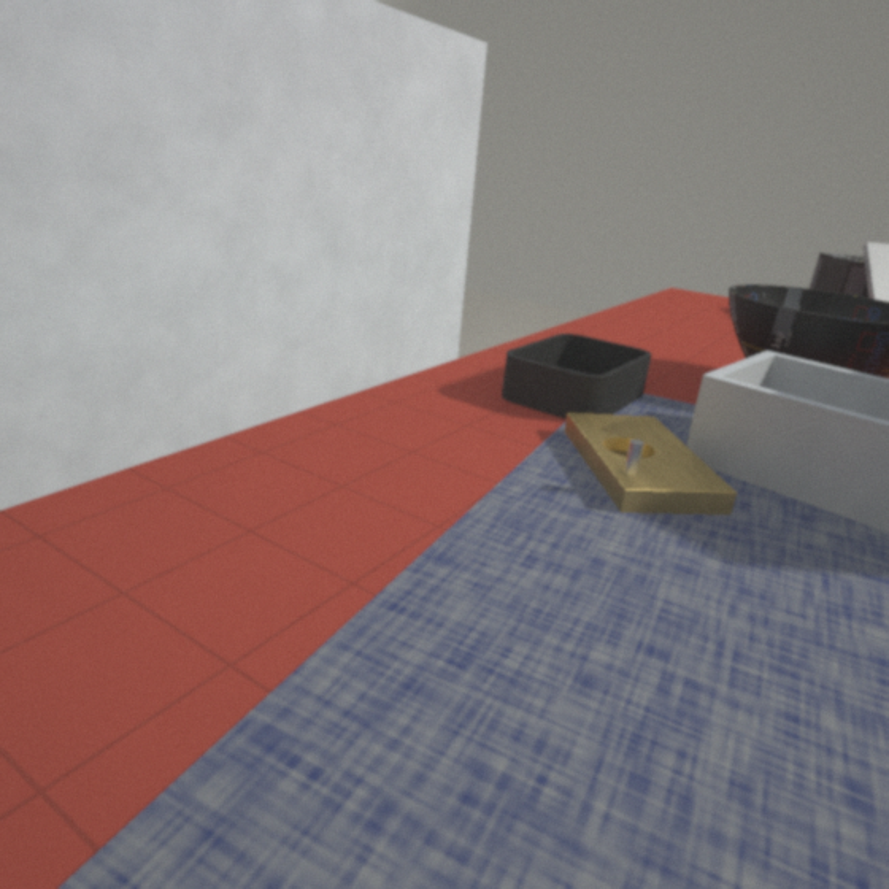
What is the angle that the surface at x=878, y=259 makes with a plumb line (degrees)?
45

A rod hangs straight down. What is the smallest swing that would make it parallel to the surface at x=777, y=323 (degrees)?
18

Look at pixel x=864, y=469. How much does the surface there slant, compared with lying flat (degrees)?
90

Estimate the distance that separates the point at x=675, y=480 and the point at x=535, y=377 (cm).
12.1

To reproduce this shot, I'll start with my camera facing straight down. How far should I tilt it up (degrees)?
67

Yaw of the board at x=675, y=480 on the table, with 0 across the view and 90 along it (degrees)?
84

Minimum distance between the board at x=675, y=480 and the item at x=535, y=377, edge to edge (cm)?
1.4

